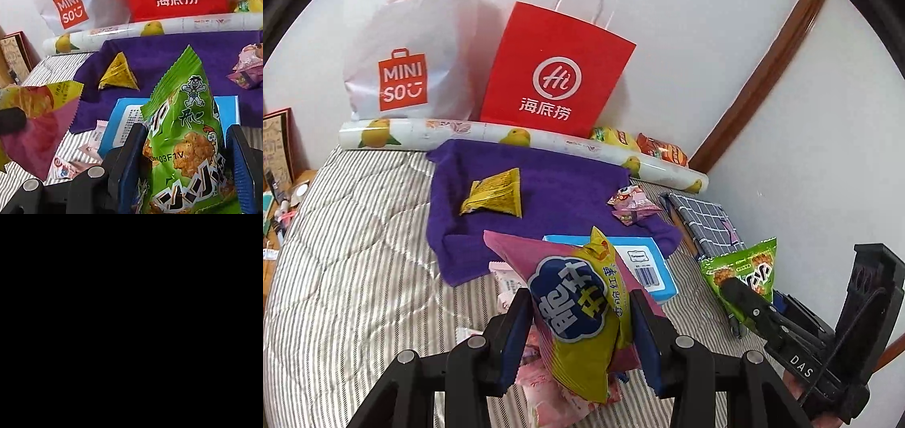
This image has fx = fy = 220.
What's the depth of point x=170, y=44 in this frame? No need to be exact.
444 mm.

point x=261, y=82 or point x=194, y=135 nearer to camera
Point x=194, y=135.

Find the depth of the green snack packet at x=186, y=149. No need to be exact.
86 mm.

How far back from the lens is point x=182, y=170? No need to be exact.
85 mm.

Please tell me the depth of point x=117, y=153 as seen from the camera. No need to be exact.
98 mm.

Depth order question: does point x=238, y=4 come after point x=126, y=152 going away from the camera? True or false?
True.

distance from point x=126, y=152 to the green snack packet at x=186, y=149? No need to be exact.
26 mm.

